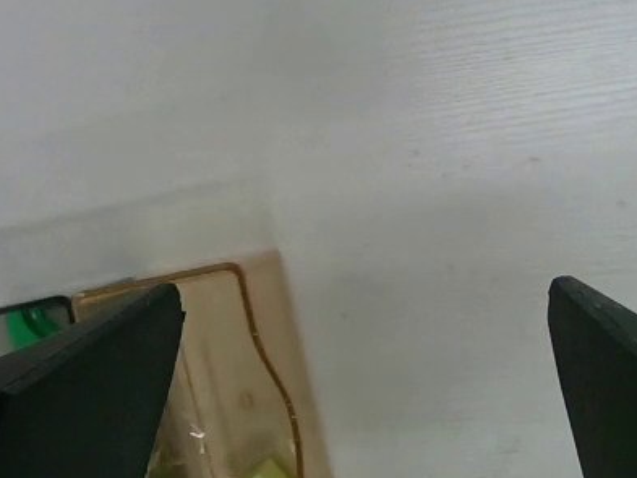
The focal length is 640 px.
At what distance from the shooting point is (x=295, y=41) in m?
0.32

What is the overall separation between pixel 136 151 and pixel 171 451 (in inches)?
6.24

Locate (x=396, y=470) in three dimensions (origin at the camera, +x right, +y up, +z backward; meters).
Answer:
(0.041, -0.119, -0.332)

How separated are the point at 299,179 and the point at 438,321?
0.327 feet

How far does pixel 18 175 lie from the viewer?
14.32 inches

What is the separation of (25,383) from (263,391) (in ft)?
0.85

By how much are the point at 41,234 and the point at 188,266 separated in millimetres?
87

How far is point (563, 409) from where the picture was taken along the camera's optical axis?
1.007 feet

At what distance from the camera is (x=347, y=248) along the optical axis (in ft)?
1.06

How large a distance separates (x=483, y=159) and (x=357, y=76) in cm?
7.4

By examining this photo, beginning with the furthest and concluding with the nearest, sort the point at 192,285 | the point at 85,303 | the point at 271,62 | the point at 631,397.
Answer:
1. the point at 192,285
2. the point at 271,62
3. the point at 85,303
4. the point at 631,397

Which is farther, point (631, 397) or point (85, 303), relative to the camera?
point (85, 303)

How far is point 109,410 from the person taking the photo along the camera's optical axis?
4.60 inches

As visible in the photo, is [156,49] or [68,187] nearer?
[156,49]

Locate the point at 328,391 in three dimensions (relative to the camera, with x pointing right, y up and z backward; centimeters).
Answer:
(0.6, -7.8, -33.5)

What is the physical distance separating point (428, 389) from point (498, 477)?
0.185 ft

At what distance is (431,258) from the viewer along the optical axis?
1.028 feet

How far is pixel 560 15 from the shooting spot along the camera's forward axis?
11.19 inches

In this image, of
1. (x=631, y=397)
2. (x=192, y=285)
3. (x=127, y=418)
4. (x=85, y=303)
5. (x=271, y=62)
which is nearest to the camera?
(x=631, y=397)

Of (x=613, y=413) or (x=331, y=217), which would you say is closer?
(x=613, y=413)

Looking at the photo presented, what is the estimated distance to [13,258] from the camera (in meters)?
0.37

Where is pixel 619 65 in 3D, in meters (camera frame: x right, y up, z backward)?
(0.139, 0.080, -0.280)

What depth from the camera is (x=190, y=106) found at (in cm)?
33.4
